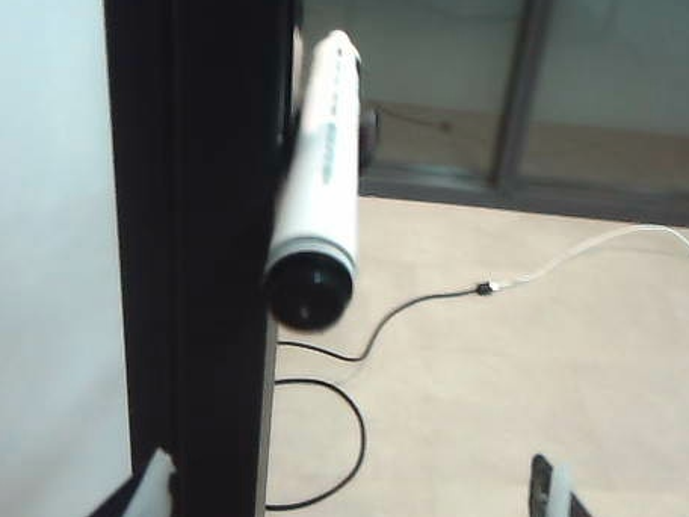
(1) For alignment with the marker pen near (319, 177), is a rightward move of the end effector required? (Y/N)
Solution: N
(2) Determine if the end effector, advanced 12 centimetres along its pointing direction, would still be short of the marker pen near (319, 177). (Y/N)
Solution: N
